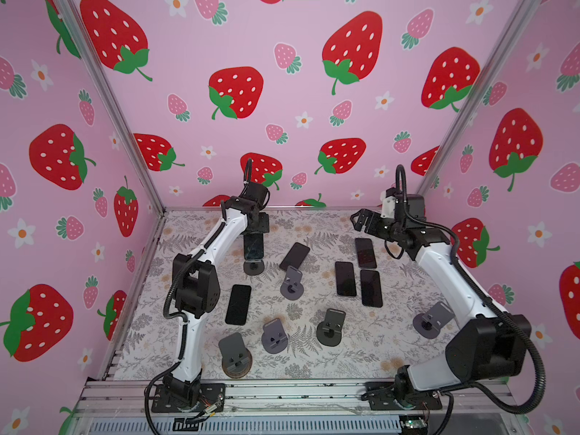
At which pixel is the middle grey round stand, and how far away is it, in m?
(292, 288), 0.920 m
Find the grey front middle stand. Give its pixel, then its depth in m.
(274, 339), 0.805 m
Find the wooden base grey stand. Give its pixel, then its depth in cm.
(235, 352), 75.2 cm
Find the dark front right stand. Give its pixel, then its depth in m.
(329, 331), 0.825 m
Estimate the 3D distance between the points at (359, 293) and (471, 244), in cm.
40.8
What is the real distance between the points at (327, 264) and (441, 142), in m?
0.640
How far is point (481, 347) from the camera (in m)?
0.423
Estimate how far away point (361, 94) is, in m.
0.882
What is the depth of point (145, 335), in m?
0.872
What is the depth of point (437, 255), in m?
0.543
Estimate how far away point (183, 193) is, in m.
1.207
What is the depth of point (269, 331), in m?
0.783
